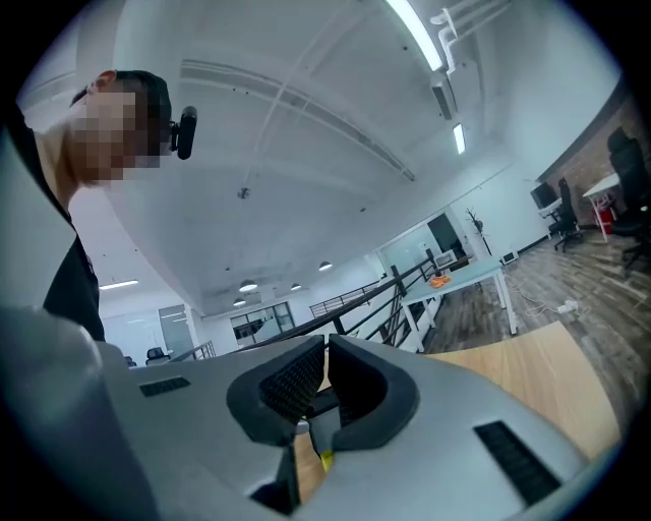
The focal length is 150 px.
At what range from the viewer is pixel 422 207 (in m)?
4.271

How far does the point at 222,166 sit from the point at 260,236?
8.322 feet

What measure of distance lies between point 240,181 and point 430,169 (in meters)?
5.217

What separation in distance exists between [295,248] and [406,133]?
196.68 inches

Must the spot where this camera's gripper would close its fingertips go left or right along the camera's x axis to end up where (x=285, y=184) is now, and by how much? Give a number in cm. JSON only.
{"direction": "left", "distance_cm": 84.2}

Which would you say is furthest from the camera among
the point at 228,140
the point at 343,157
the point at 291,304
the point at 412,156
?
the point at 291,304

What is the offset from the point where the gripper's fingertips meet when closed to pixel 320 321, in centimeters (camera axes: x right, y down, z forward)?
(-4.0, 45.3, 110.6)

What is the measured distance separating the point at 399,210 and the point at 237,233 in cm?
504.8

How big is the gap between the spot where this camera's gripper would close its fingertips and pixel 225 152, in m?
2.761

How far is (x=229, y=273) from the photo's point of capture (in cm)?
529.1

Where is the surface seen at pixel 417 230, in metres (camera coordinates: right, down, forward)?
(3.896, -1.246, 5.982)

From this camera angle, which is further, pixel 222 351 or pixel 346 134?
pixel 222 351

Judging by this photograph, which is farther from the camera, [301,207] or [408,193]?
[408,193]

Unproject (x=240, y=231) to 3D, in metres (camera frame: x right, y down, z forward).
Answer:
(-2.254, -0.735, 3.691)

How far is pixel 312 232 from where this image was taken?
17.771ft

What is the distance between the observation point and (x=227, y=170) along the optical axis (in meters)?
2.053

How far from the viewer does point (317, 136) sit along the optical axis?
2.150m

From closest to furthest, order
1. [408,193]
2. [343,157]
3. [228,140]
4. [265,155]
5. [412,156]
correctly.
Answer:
[228,140] → [265,155] → [343,157] → [412,156] → [408,193]

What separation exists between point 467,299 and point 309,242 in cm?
519.4

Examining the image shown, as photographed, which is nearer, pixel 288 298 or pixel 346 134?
pixel 346 134

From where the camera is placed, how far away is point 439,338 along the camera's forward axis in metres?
1.694

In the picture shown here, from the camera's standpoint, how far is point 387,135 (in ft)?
7.959

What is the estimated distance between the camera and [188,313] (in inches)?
141.79

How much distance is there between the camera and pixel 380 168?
345.3 cm

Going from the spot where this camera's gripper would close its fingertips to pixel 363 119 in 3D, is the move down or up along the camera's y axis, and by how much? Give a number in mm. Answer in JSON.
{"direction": "up", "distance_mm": 2360}

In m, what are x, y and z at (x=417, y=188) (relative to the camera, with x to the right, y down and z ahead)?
(2.916, -2.273, 4.266)

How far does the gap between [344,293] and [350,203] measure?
448.6 cm
